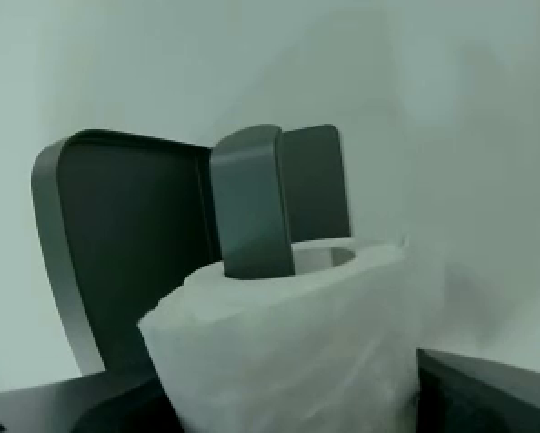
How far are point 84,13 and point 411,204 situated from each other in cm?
32.8

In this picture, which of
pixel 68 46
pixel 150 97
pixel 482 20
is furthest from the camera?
pixel 68 46

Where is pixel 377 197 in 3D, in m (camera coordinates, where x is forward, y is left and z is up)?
(0.144, -0.059, 0.011)

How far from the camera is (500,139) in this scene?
117 mm

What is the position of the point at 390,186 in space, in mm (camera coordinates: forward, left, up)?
(141, -66, 17)

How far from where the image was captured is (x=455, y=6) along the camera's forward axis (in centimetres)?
11.3

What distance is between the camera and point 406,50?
5.02 inches

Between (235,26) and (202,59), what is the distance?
0.031 meters

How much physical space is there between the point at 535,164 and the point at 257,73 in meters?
0.174

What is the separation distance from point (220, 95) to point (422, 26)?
0.129 meters

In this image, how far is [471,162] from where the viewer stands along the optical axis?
125 mm

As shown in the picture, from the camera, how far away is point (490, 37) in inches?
4.31

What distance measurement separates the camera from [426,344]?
5.71 inches

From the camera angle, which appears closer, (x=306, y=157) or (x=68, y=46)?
(x=306, y=157)

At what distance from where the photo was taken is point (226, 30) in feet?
0.525

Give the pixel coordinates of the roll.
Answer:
(300, 419)

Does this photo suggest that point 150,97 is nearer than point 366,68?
No

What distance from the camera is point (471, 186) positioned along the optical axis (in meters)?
0.126
